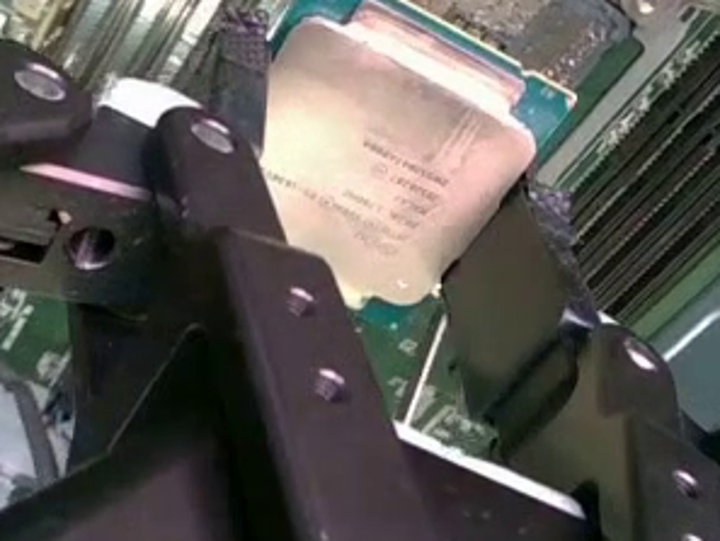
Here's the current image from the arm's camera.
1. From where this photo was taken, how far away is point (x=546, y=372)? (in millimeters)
127 mm
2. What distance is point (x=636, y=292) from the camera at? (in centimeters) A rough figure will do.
25 cm
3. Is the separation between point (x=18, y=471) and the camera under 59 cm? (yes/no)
Yes
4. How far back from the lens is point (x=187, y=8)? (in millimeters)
202 mm
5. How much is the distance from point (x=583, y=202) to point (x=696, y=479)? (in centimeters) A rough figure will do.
14 cm
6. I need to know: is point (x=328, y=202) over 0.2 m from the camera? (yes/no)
No
